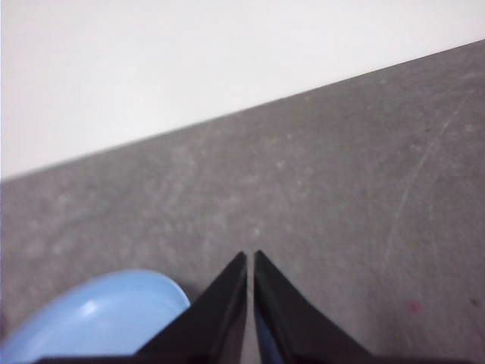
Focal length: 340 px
<question>pointing at the blue plate at (111, 314): required horizontal and vertical move</question>
<answer>Left by 13.2 centimeters / down by 16.6 centimeters.</answer>
<question>How far ahead along the tool axis is the blue plate at (111, 314) from the TCP?</question>
<answer>15.7 centimeters.</answer>
